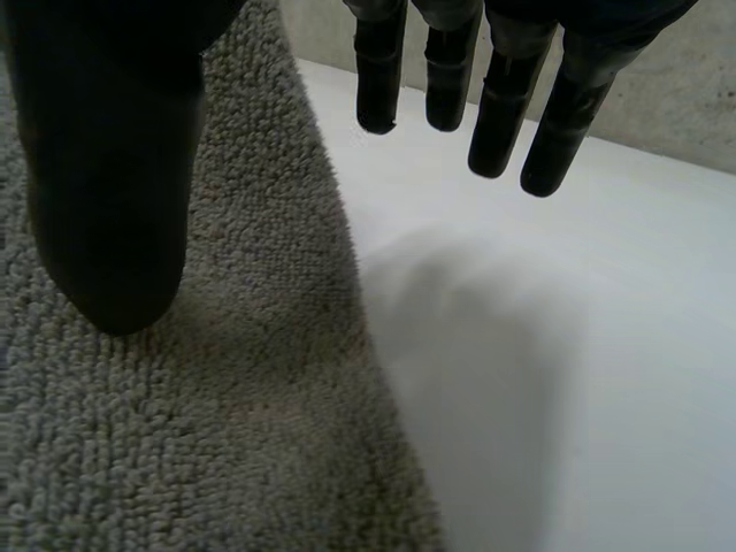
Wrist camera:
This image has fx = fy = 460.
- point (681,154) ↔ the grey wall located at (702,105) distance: 2.2 inches.
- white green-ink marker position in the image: Not visible.
